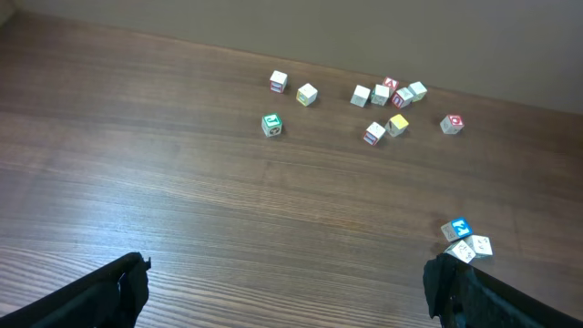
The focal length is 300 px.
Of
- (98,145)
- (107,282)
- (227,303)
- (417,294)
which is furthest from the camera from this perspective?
(98,145)

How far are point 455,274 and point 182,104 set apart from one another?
59.5cm

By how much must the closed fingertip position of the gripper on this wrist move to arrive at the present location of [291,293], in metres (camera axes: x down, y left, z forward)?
(0.161, -0.001, 0.349)

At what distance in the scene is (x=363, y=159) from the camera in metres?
0.580

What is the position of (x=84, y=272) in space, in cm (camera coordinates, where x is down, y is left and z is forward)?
(15.6, 30.0, 42.3)

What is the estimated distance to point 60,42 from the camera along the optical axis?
2.085 ft

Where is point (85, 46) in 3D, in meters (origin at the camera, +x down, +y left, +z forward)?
(-0.256, 0.450, 0.637)

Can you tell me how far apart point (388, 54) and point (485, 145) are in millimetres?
290

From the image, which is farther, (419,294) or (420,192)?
(420,192)

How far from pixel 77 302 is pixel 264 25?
2.145ft

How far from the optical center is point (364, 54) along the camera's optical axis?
661 mm

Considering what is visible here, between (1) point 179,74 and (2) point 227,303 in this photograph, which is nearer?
(2) point 227,303

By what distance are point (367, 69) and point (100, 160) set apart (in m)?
0.585

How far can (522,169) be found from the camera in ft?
2.029

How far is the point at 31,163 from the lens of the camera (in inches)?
19.43

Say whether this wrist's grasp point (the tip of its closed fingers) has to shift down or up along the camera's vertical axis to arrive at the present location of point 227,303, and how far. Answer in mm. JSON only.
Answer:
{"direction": "down", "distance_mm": 168}

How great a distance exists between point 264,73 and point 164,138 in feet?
0.860

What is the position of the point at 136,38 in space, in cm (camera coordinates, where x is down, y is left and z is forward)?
(-28.7, 35.5, 66.9)

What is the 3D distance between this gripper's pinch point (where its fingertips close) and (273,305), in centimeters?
38.0

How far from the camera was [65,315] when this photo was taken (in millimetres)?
63

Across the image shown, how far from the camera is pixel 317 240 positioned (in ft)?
1.602

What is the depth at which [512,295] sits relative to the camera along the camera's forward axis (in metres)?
0.065

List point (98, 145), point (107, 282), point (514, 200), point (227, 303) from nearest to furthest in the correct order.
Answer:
point (107, 282), point (227, 303), point (98, 145), point (514, 200)

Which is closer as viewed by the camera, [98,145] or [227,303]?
[227,303]

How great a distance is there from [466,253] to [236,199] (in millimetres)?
390

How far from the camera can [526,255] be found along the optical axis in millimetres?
521

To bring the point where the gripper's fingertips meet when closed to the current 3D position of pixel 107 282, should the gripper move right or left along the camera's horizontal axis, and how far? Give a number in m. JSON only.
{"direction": "left", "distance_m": 0.047}
